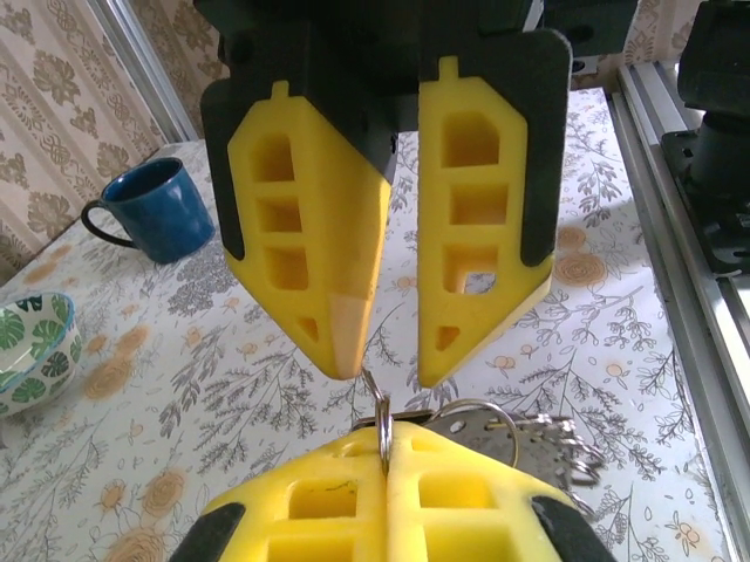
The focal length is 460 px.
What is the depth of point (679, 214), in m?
0.370
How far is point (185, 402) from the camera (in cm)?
34.8
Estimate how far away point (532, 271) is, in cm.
8.5
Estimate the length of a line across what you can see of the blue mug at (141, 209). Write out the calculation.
True size ~ 11.1 cm
Opposite edges: (123, 173), (168, 263)
Size in pixels = sqrt((168 - 123)**2 + (263 - 173)**2) = 101 px
